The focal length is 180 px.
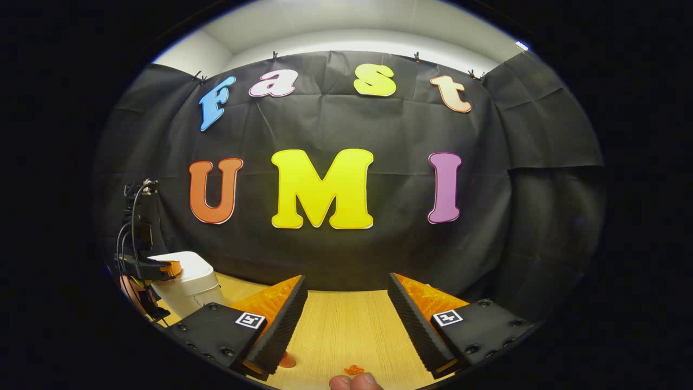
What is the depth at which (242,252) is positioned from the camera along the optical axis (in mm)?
572

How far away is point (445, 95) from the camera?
2.025 feet

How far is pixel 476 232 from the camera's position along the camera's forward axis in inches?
24.17

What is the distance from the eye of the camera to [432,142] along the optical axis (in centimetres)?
60.0

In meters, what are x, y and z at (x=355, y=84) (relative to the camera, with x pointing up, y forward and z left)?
(0.572, 0.598, -0.037)

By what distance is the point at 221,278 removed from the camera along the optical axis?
595mm

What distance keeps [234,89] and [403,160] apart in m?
0.872

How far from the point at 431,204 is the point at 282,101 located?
75.1cm

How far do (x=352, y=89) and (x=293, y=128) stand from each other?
1.058ft

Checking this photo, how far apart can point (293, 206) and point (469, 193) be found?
27.71 inches

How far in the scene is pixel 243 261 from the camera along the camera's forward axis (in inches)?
22.87

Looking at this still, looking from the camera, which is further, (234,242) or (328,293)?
(328,293)

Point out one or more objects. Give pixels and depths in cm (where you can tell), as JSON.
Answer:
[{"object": "bare wooden desktop", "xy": [346, 331], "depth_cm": 41.0}, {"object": "plain pale ceiling", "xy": [346, 23]}]

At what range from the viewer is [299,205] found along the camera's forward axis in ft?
1.863

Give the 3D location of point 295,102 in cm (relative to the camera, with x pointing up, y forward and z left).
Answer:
(45.1, 57.6, 20.7)

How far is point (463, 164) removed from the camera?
601 millimetres
